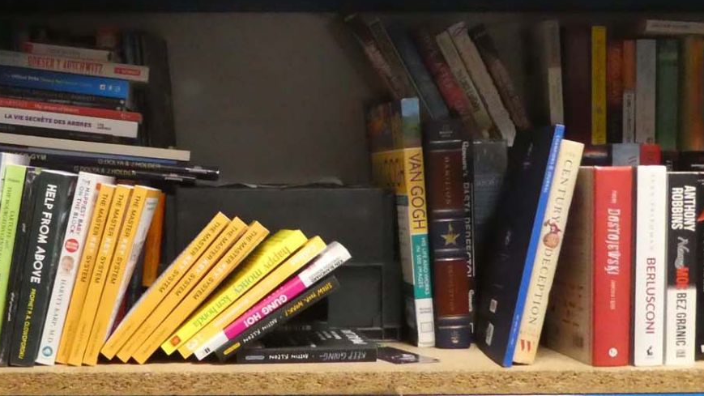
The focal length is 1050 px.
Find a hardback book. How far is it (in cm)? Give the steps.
Location: (410, 202)
Opposite edges: (391, 102), (425, 345)
Apparent size = √((425 - 391)² + (345 - 102)²) = 245 px
True size ≈ 28.7 cm
Depth = focal length · true size / apparent size = 1050 · 28.7 / 245 = 123.0 cm
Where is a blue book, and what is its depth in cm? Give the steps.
Location: (514, 244)
Opposite edges: (489, 356), (542, 129)
Apparent size = √((542 - 489)² + (356 - 129)²) = 233 px
True size ≈ 25.8 cm
Depth = focal length · true size / apparent size = 1050 · 25.8 / 233 = 116.3 cm
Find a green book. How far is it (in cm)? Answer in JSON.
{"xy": [1, 266], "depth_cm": 112.4}
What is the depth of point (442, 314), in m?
1.211
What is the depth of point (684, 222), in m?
1.125
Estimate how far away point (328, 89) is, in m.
1.579
